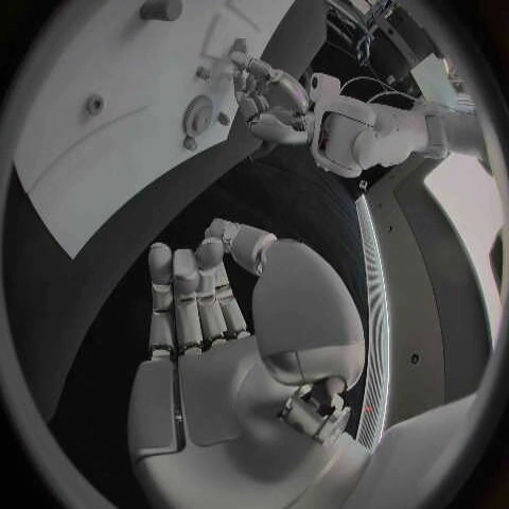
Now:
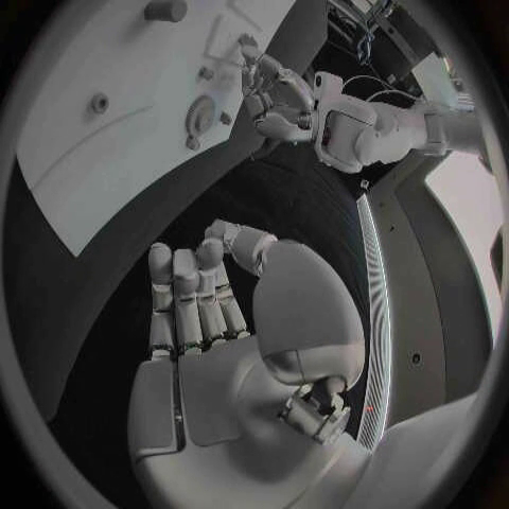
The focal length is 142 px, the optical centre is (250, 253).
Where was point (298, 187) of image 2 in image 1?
[297, 187]
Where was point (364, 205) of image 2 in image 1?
[363, 205]
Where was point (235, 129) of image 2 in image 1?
[234, 130]
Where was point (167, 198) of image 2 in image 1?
[165, 198]
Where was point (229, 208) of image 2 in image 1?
[228, 208]
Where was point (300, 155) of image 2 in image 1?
[298, 156]
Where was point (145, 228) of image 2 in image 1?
[144, 228]
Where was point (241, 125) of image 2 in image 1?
[240, 125]
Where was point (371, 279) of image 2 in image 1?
[370, 282]
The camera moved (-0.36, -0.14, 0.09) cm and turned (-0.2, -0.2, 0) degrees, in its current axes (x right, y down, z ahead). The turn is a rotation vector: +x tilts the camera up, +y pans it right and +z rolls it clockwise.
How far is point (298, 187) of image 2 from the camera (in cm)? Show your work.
In image 1: (297, 187)
Lens distortion: too large to triangulate
Estimated depth: about 134.1 cm
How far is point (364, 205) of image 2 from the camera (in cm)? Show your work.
In image 1: (363, 205)
Lens distortion: too large to triangulate
Estimated depth: about 215.3 cm
